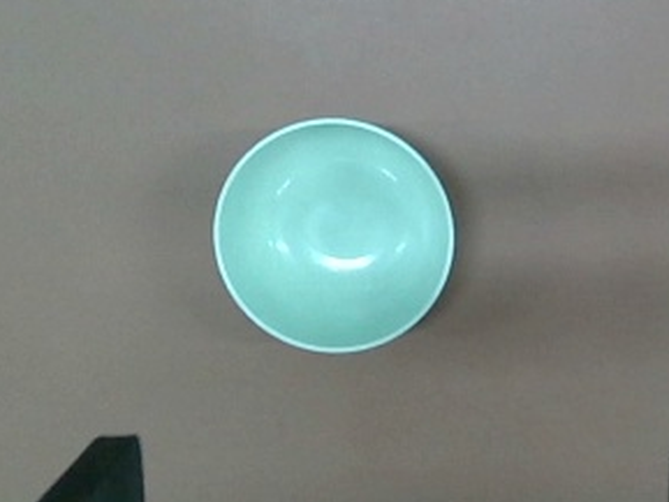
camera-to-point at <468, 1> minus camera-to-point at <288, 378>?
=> -0.077 metres
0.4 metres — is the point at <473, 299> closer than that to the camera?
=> nope
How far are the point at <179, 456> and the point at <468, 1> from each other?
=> 0.343 metres
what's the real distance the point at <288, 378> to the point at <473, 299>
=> 0.128 metres
